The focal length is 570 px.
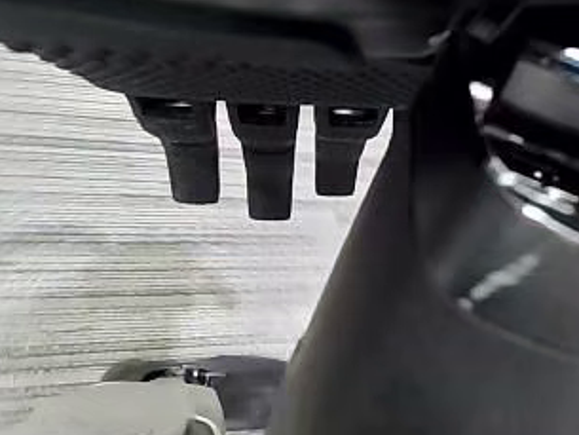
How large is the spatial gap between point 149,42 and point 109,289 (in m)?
0.50

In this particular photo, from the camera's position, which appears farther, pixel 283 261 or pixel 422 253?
pixel 283 261

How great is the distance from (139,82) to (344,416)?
0.06 meters

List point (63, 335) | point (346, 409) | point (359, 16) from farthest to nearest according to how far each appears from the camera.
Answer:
point (63, 335), point (346, 409), point (359, 16)

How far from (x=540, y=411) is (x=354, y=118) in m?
0.07

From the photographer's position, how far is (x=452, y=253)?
7.4 cm

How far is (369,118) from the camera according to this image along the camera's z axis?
118mm

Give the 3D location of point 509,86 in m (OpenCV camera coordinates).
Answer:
(0.029, -0.017, 0.072)

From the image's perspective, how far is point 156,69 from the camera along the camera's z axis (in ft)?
0.27

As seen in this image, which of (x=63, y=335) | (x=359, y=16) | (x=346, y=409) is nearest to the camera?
(x=359, y=16)

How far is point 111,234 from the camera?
1.787 feet

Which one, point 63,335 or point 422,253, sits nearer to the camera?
point 422,253

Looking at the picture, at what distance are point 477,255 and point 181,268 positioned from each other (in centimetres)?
49.5

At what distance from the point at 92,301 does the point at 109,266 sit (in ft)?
0.11

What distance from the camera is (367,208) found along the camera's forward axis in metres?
0.09

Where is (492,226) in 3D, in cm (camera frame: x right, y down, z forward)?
(2.5, 0.1, 6.9)

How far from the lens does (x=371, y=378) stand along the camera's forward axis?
89 millimetres

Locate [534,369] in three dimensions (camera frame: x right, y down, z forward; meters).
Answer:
(0.033, 0.020, 0.074)

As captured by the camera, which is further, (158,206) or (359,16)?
(158,206)

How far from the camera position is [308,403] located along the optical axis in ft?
0.34

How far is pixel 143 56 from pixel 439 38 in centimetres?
3.8

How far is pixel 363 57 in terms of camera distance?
72 millimetres

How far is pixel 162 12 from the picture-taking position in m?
0.06
